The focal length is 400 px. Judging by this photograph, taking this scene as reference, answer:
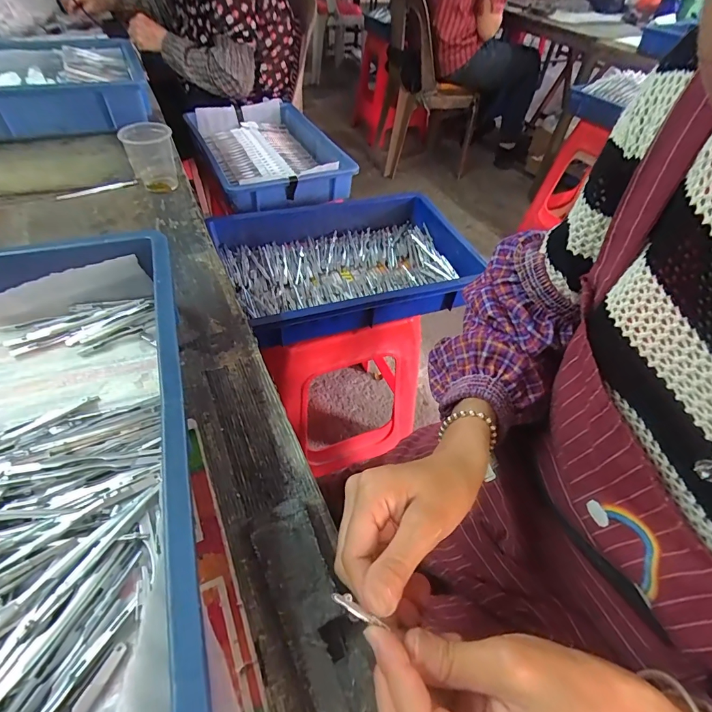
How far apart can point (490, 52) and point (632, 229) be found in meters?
1.839

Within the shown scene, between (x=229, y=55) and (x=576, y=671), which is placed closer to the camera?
(x=576, y=671)

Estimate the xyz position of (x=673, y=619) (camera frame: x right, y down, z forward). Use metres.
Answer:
(0.185, 0.153, 0.234)

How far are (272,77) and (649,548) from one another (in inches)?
52.24

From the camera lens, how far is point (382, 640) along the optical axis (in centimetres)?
19.8

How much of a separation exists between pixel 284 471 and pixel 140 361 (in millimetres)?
175

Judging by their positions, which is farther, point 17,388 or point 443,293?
point 443,293

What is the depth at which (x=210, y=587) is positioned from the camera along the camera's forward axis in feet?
0.869

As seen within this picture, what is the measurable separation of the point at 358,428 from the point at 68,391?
0.776 m

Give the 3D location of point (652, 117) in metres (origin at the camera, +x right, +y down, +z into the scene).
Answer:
(0.174, -0.139, 0.235)

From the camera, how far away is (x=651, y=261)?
228 millimetres

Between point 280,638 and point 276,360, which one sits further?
point 276,360

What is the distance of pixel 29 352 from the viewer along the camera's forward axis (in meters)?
0.367

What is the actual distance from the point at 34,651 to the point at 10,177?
2.004 feet

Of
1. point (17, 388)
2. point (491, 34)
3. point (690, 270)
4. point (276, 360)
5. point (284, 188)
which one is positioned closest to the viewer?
point (690, 270)

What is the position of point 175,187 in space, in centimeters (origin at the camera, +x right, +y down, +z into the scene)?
(-26.2, -24.4, 58.3)

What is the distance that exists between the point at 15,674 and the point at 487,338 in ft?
1.192

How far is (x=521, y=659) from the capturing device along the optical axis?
0.617 ft

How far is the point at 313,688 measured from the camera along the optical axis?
222 millimetres

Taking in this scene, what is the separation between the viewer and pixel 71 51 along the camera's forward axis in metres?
0.709

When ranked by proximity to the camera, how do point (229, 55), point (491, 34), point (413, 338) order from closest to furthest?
1. point (413, 338)
2. point (229, 55)
3. point (491, 34)

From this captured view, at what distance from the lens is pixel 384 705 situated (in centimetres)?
19.4

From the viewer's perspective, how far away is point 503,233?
1.743 meters
